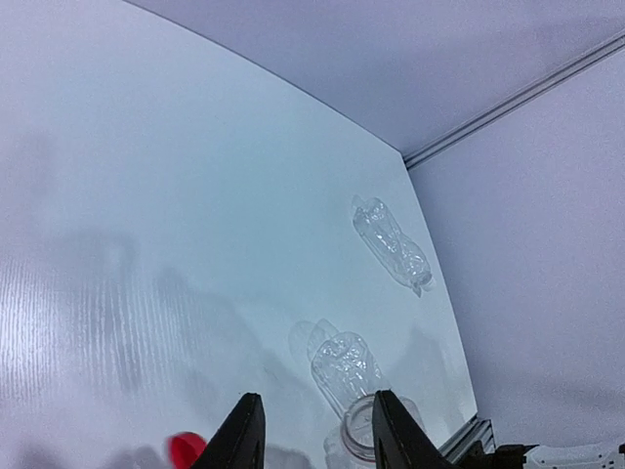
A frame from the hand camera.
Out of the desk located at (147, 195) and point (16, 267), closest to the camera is point (16, 267).
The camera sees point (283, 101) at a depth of 57.8 centimeters.
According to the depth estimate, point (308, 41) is 52.7 centimeters from the camera.
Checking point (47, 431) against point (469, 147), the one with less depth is point (47, 431).
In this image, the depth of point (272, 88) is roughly 57.5 centimeters.
